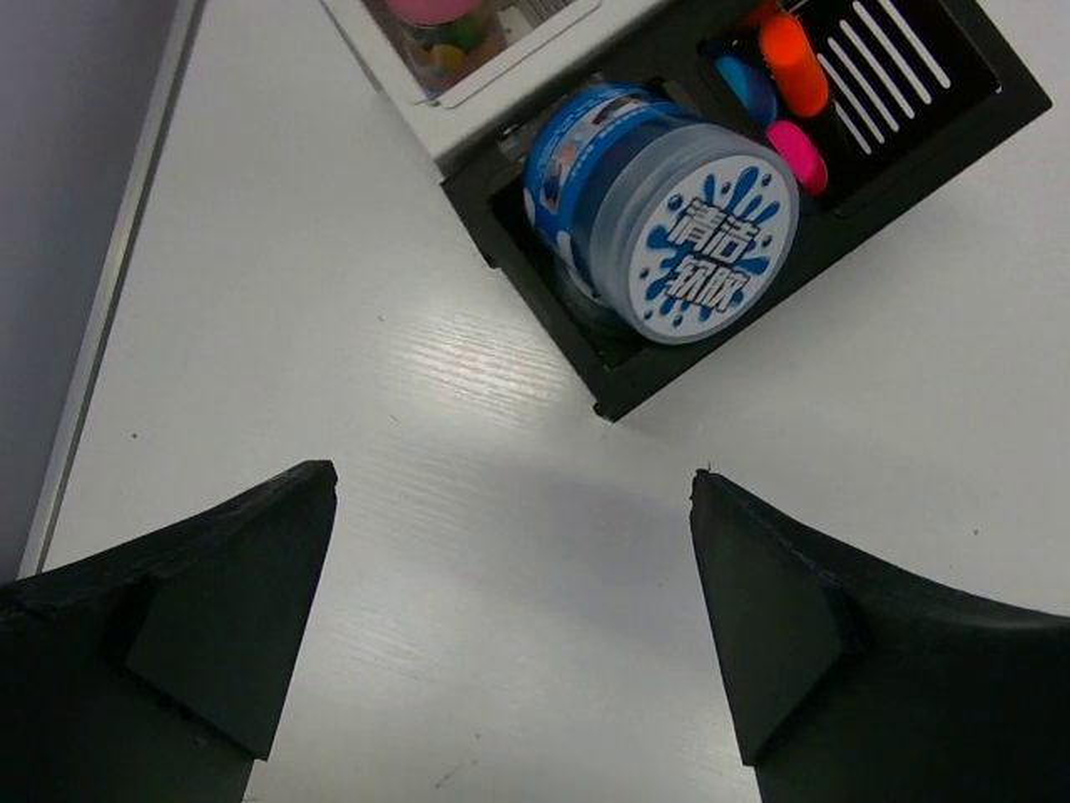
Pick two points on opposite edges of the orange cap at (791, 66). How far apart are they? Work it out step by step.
Actual size ≈ 1.6 cm
Opposite edges: (772, 76), (814, 56)
Apparent size = √((814 − 772)² + (76 − 56)²) = 47 px
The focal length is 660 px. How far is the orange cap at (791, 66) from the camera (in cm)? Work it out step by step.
Distance = focal length × actual size / apparent size = 660 × 1.6 / 47 = 22.5 cm
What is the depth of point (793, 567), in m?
0.089
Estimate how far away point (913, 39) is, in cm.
24.8
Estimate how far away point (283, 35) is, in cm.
36.8
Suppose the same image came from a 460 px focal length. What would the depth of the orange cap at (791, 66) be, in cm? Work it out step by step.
Distance = focal length × actual size / apparent size = 460 × 1.6 / 47 = 15.7 cm
